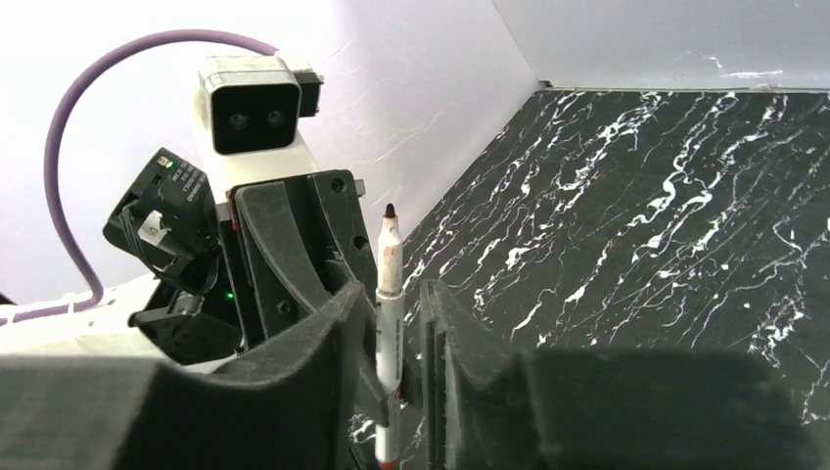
Question: By how much should the gripper move forward to bring its tips level with the white pen? Answer in a sentence.
Answer: Counting only the direction the gripper points, the white pen is ahead of the jaw tips by 5 millimetres.

